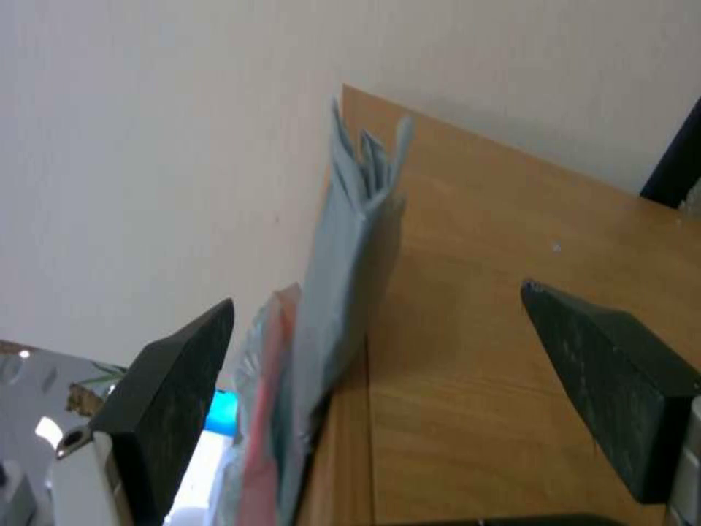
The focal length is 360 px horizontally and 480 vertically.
What distance separates the spot at (39, 147) from the camera? Give it in cm. Format: JSON
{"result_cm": 42.6}
Seen from the camera, which is farther off, the spot at (503, 431) or the spot at (540, 30)? Format: JSON
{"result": "spot at (540, 30)"}
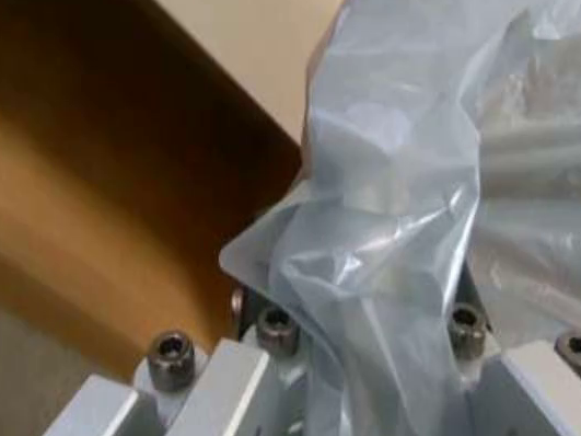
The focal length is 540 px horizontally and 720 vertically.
What distance separates the spot at (254, 54) from the camera? Give it in cm. Format: JSON
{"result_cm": 28.0}
Seen from the camera, which is farther off, the spot at (283, 32) or the spot at (80, 371)? Format: JSON
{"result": "spot at (80, 371)"}
